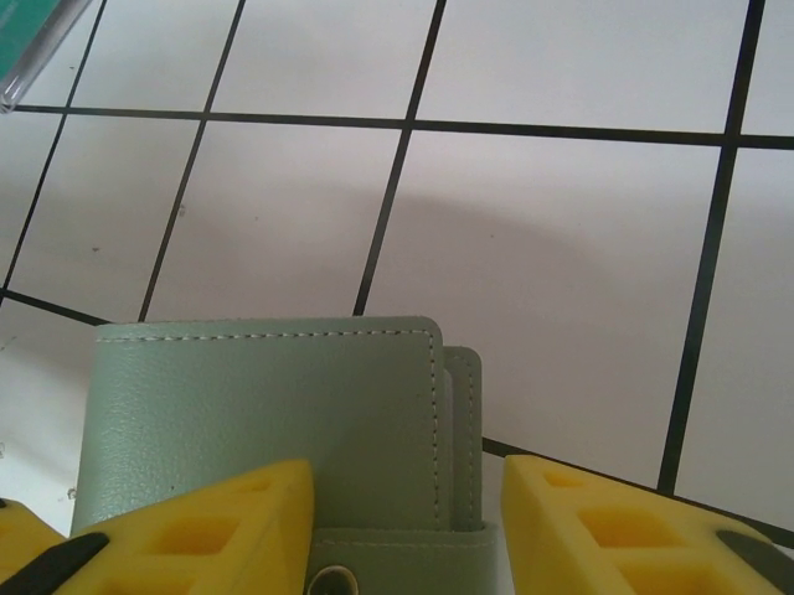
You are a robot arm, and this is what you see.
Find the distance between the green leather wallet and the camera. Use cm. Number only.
9.0
